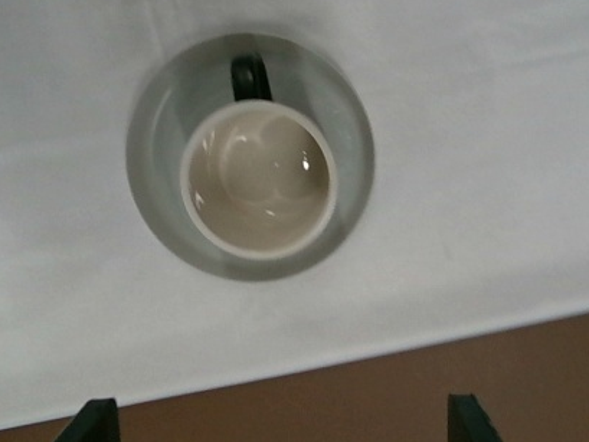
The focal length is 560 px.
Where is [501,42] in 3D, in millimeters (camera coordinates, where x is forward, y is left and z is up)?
(385, -148, 127)

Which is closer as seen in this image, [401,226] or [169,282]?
[401,226]

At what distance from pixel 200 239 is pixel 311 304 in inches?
3.97

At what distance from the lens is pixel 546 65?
386 mm

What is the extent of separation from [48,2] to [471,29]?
1.012ft

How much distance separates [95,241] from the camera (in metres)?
0.450

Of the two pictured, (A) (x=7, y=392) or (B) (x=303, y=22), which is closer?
(B) (x=303, y=22)

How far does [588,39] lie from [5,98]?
43.2 centimetres

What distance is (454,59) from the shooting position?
39.1 centimetres

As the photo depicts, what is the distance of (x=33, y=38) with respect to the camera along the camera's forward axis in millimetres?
417

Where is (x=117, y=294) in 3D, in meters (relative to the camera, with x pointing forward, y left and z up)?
(0.459, 0.143, -0.059)

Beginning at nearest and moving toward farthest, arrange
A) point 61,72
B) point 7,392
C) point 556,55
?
point 556,55, point 61,72, point 7,392

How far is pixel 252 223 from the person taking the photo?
429 mm

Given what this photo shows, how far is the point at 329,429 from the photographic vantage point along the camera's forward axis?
1.537 feet

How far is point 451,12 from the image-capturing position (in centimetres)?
38.4

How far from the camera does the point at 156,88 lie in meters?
0.409

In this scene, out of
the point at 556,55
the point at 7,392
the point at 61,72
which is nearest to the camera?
the point at 556,55

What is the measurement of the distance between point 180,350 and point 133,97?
20.6 cm

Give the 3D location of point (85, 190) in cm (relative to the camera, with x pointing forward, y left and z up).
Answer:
(44.1, 16.2, 2.4)

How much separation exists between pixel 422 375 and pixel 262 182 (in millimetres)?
201

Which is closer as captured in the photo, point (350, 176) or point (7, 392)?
point (350, 176)

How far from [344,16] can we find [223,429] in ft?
1.138

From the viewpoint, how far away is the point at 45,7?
0.411m
